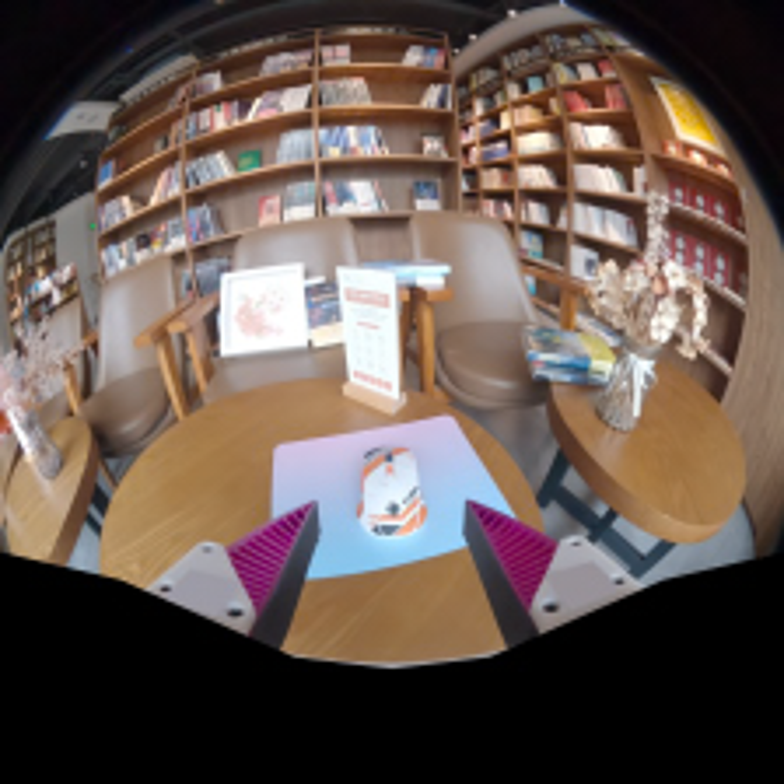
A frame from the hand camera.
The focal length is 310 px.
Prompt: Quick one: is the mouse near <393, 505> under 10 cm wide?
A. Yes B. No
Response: A.

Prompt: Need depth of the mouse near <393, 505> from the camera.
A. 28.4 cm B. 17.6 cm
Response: A.

